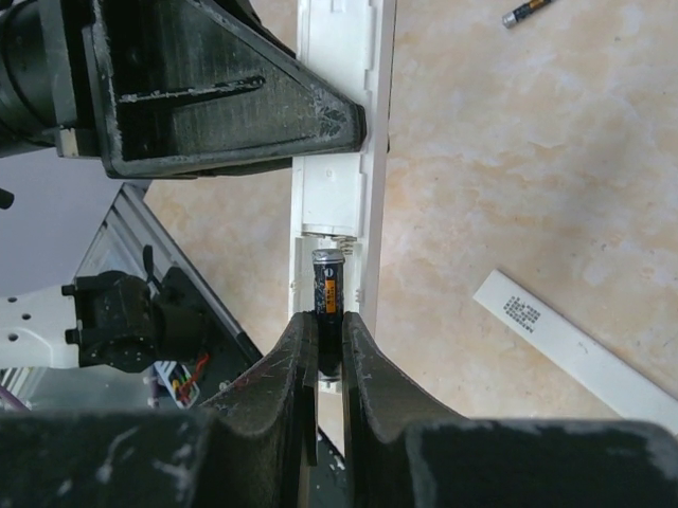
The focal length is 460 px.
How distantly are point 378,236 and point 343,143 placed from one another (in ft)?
0.122

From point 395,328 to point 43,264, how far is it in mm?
589

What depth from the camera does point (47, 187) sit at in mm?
643

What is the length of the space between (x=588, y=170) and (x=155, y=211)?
1.779ft

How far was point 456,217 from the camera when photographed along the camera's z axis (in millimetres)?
381

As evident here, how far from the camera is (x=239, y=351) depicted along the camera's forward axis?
48.8cm

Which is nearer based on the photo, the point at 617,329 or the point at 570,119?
the point at 617,329

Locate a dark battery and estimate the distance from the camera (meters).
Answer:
(327, 289), 0.144 meters

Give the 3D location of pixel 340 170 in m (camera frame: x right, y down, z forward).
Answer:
(0.001, -0.028, 0.153)

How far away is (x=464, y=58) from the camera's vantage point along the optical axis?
0.403 metres

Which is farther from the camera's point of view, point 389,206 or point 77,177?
point 77,177

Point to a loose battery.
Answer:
(524, 12)

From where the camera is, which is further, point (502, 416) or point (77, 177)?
point (77, 177)

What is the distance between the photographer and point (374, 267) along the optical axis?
164 mm

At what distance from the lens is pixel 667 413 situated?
0.274 meters

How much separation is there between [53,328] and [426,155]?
1.187 feet

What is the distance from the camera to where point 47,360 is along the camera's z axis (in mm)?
403

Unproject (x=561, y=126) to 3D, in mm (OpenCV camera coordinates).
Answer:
(169, -96, 343)

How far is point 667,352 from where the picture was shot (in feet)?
0.920
